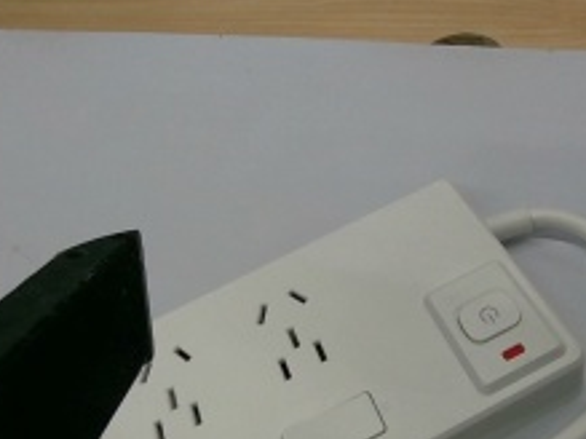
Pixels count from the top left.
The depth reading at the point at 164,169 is 12 in.
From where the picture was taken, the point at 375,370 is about 7 in away.
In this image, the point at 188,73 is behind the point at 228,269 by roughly 4 in.
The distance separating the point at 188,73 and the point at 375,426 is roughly 10 in.
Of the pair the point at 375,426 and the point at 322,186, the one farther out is the point at 322,186.
